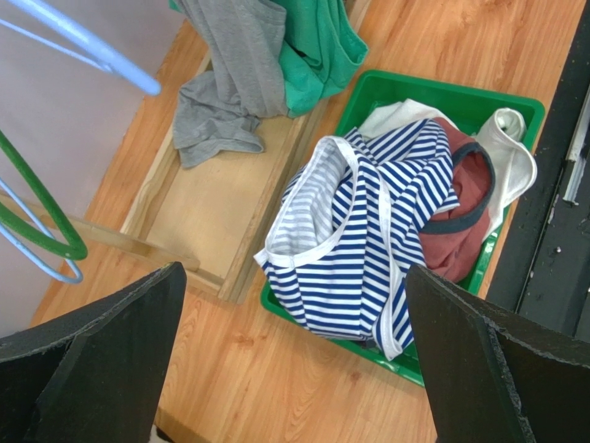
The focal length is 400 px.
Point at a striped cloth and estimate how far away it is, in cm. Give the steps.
Pixel: (369, 189)
Endpoints: (283, 197), (419, 242)
Size in the image = √((419 - 283)² + (242 - 197)²) = 143 px
Physical size ≈ 15.4 cm
Distance = focal length · physical size / size in the image = 400 · 15.4 / 143 = 43.1 cm
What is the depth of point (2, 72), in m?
0.580
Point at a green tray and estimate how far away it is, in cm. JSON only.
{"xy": [467, 105], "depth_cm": 54.0}
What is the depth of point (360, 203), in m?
0.391
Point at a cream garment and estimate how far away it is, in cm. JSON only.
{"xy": [503, 131], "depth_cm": 46.7}
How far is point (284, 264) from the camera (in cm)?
41.2
